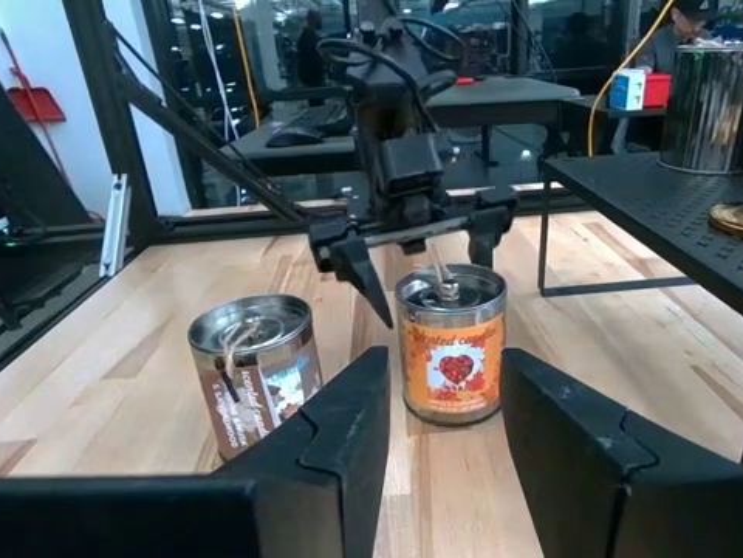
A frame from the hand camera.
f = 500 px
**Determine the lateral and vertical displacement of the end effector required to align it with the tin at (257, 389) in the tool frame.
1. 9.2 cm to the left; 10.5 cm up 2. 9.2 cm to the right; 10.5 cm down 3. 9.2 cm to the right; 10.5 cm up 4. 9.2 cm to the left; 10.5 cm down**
4

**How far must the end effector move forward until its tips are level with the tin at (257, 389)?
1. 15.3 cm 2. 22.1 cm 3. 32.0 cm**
1

